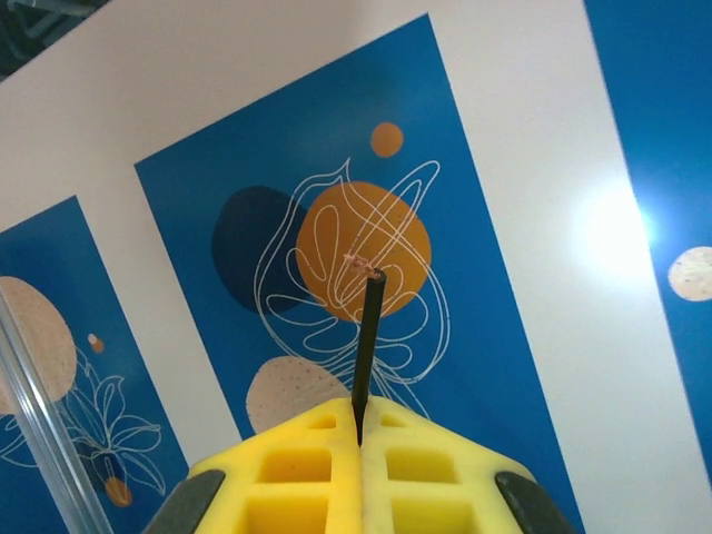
- farther one between the surface at (x=61, y=302) and the surface at (x=385, y=259): the surface at (x=61, y=302)
- closer one (the surface at (x=180, y=276), the surface at (x=48, y=309)): the surface at (x=180, y=276)
- closest to lens, the surface at (x=176, y=117) or the surface at (x=185, y=356): the surface at (x=176, y=117)
